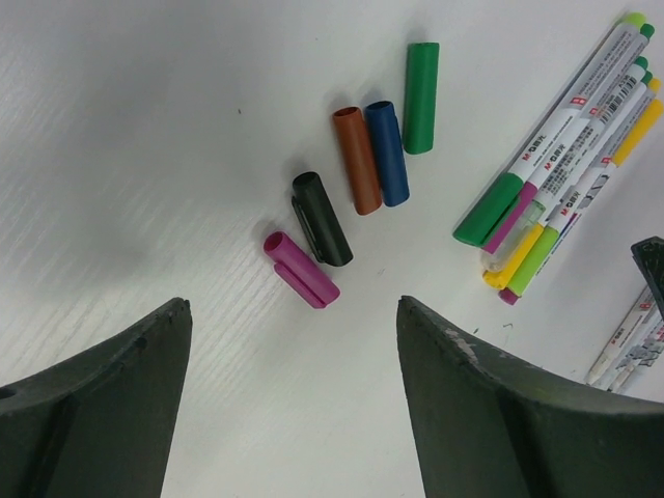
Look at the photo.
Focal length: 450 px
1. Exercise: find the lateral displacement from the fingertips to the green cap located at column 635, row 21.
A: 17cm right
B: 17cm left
A: 17cm right
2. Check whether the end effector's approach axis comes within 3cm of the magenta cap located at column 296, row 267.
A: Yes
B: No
A: Yes
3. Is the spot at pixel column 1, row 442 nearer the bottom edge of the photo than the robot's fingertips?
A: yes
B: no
A: yes
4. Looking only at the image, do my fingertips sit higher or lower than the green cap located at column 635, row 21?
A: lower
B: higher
A: lower
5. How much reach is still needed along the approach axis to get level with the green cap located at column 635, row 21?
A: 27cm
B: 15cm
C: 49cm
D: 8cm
B: 15cm
